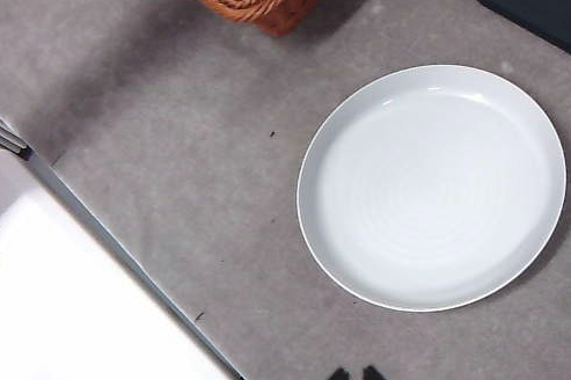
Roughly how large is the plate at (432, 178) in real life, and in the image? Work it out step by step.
Real size ≈ 18.5 cm
Opposite edges: (298, 188), (564, 188)
Size in the image = 564 - 298 = 266 px
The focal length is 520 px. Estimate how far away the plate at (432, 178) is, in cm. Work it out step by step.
Depth = focal length * real size / size in the image = 520 * 18.5 / 266 = 36.2 cm
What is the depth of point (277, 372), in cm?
36.9
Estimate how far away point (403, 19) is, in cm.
42.8
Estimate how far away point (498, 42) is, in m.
0.399
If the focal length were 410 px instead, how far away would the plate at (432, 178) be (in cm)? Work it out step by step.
Depth = focal length * real size / size in the image = 410 * 18.5 / 266 = 28.5 cm
